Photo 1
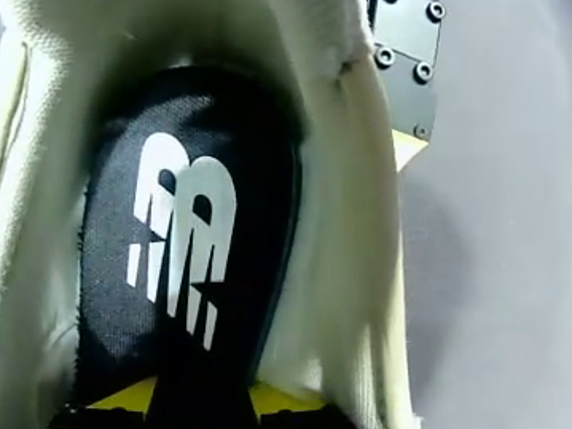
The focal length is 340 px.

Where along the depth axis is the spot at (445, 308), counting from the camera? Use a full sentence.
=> The estimated depth of the spot at (445, 308) from the camera is 14.4 cm.
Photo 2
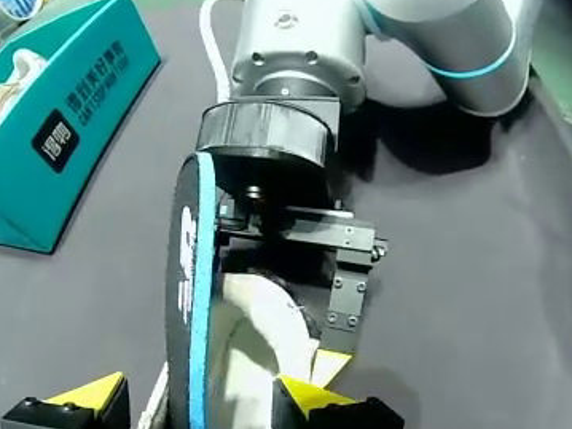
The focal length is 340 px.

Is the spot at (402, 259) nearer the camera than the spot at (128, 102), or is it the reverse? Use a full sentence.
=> From the camera's viewpoint, the closer of the spot at (402, 259) and the spot at (128, 102) is the spot at (402, 259).
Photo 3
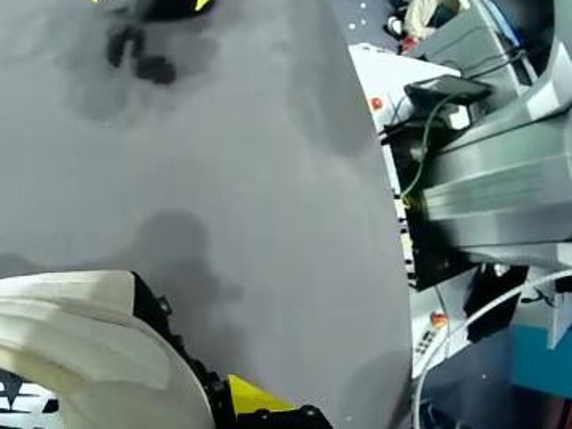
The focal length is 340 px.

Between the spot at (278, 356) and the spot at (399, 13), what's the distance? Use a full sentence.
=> The straight-line distance between the spot at (278, 356) and the spot at (399, 13) is 204.8 cm.
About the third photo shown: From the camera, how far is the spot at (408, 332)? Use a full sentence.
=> Along the camera's viewing axis, the spot at (408, 332) is 45.1 cm out.
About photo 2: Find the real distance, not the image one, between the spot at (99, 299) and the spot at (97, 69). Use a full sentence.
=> The vector from the spot at (99, 299) to the spot at (97, 69) has a length of 28.6 cm.
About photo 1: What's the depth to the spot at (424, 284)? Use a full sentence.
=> The range from the camera to the spot at (424, 284) is 14.2 cm.
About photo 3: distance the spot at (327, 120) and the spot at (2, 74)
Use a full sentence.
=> The distance separating the spot at (327, 120) and the spot at (2, 74) is roughly 41.7 cm.
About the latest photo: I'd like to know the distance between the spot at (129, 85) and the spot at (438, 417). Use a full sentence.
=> The spot at (438, 417) lies at a distance from the spot at (129, 85) of about 195.2 cm.
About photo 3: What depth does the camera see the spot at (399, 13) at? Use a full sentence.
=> The spot at (399, 13) has a depth from the camera of 169.6 cm.
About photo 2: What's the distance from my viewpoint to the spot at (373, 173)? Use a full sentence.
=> The depth of the spot at (373, 173) is 31.6 cm.
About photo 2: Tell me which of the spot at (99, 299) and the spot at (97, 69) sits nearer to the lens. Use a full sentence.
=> Of the spot at (99, 299) and the spot at (97, 69), the camera is closer to the spot at (99, 299).
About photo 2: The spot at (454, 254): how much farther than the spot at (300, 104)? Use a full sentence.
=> With the spot at (300, 104) set to zero depth, the spot at (454, 254) sits at 7.1 cm.
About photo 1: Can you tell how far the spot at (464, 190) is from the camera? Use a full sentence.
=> The spot at (464, 190) appears at a camera distance of 14.9 cm.
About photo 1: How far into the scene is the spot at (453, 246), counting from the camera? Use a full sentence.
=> The estimated depth of the spot at (453, 246) from the camera is 14.6 cm.
